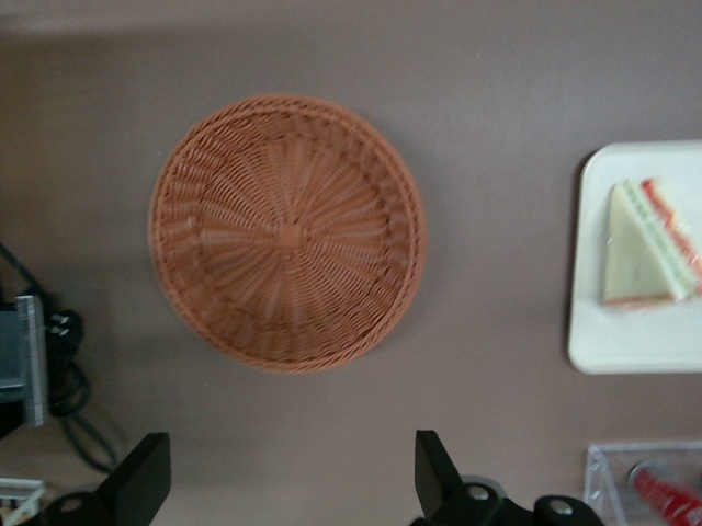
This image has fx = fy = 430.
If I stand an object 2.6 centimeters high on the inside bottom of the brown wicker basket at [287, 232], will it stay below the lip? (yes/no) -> Yes
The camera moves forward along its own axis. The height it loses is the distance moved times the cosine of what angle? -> 11°
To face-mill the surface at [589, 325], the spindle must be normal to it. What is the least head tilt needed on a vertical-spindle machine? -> 1°
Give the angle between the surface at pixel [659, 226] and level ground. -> 52°
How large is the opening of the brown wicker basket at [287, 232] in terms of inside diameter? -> 27.3 centimeters
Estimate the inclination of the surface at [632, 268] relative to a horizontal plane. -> 89°
